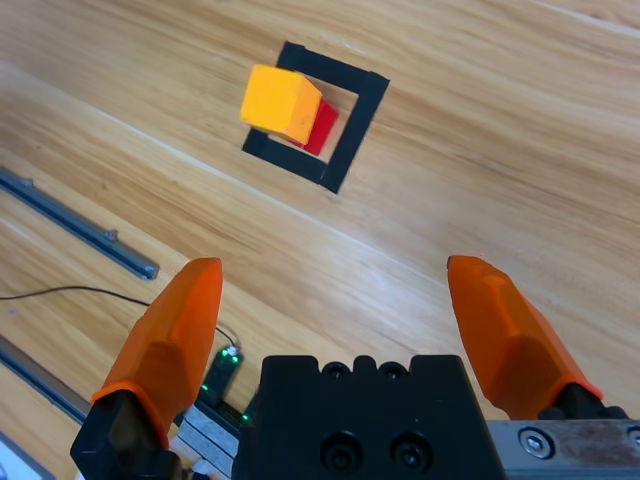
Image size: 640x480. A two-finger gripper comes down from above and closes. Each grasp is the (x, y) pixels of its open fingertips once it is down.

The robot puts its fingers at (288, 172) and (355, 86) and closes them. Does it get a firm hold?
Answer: No

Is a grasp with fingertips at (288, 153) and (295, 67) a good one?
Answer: Yes

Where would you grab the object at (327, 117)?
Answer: [[265, 160], [307, 57]]

